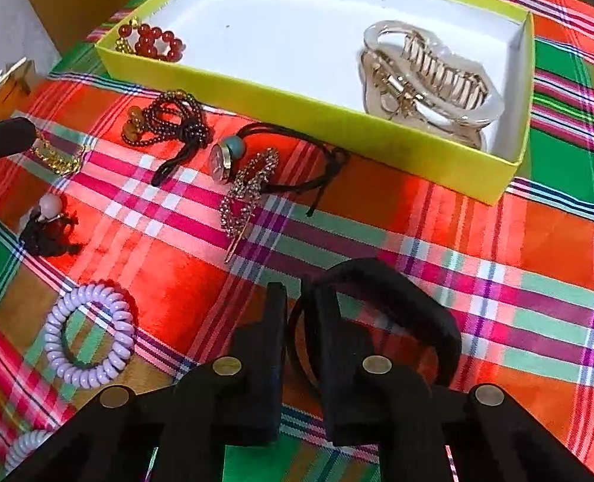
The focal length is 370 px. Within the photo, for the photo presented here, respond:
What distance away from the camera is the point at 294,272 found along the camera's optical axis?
6.10 inches

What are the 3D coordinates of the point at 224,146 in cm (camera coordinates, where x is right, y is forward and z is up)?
(-3.6, 17.4, 4.7)

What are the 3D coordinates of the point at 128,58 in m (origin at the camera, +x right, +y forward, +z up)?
(-0.110, 0.196, 0.116)

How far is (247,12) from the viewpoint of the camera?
0.248 meters

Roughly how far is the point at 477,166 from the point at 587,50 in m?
0.216

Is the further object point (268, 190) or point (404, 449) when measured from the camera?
point (268, 190)

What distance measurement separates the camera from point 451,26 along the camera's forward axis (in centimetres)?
21.5

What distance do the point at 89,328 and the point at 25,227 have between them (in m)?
0.073

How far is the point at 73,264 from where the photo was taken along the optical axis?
16.9 cm

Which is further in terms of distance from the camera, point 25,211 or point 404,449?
point 25,211

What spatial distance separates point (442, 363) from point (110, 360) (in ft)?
0.446

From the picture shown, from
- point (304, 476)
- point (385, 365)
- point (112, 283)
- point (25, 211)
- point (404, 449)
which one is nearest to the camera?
point (404, 449)

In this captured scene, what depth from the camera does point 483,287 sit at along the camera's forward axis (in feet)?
0.463

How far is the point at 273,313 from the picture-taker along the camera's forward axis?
95mm

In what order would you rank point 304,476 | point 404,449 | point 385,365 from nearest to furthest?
1. point 404,449
2. point 385,365
3. point 304,476

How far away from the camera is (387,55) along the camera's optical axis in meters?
0.162

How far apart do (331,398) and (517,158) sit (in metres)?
0.124

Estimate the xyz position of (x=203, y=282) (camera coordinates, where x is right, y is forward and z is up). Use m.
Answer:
(-0.041, 0.157, -0.019)

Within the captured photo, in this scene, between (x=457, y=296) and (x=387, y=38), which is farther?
(x=387, y=38)

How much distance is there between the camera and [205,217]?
17.2cm

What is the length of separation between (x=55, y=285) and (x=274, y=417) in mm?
160

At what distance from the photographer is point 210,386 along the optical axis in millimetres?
70

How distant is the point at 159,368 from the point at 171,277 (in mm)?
42
